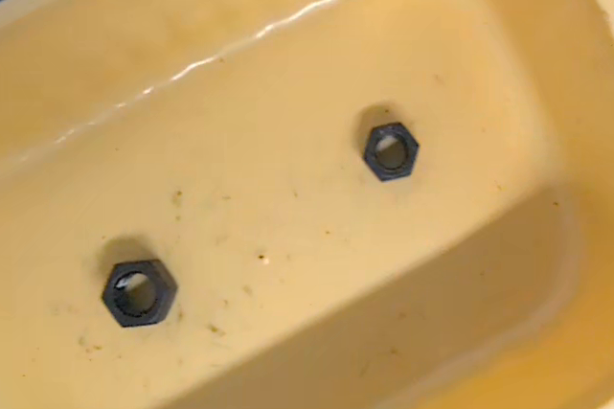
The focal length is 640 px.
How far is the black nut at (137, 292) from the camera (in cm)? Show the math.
True size: about 2.4 cm
Edge pixels: (103, 297), (177, 288)
Size in pixels = sqrt((177 - 103)^2 + (297 - 288)^2) = 75 px
Depth = focal length * true size / size in pixels = 640 * 2.4 / 75 = 20.5 cm
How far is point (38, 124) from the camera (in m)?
0.211
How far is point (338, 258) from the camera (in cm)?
23.0
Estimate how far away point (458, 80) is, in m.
0.229
